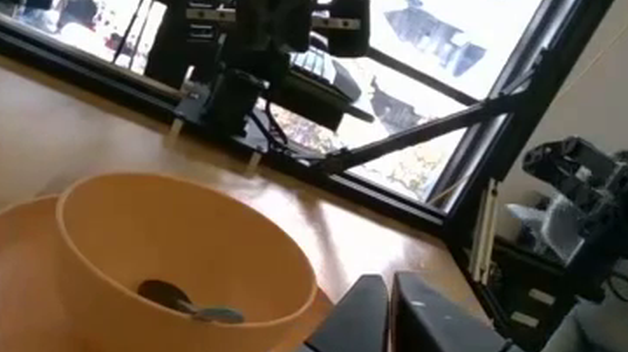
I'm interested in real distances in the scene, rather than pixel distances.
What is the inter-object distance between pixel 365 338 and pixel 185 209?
1.065 ft

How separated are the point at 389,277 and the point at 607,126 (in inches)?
129.66

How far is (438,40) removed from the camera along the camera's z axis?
346.4 cm

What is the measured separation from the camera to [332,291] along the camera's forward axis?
1.699 feet

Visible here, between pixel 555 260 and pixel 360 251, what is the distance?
1.441 ft

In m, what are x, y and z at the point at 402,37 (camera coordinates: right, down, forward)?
(0.538, -0.837, 3.448)

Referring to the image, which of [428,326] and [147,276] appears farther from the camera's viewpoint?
[147,276]

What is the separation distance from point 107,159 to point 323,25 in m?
0.254

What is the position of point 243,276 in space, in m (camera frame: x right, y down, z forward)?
(-0.048, 0.069, 0.387)

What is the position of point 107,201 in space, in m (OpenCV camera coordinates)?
(-0.126, 0.016, 0.349)

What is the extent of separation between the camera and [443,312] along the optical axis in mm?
84

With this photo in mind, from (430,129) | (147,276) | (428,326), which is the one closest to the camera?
(428,326)

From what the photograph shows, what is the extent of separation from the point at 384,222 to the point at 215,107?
273 millimetres

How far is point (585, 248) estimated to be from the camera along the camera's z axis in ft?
2.812

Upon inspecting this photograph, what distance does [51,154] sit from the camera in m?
0.512

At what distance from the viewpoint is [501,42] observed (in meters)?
3.526

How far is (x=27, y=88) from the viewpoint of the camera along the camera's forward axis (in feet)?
2.039

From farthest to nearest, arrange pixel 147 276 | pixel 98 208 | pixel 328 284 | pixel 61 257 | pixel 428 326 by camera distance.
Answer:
pixel 328 284, pixel 147 276, pixel 98 208, pixel 61 257, pixel 428 326

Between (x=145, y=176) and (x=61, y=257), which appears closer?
(x=61, y=257)

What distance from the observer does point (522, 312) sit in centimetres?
88.0

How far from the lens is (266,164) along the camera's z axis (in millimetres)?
751

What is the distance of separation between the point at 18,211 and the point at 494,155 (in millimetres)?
611

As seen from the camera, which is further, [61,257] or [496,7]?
[496,7]
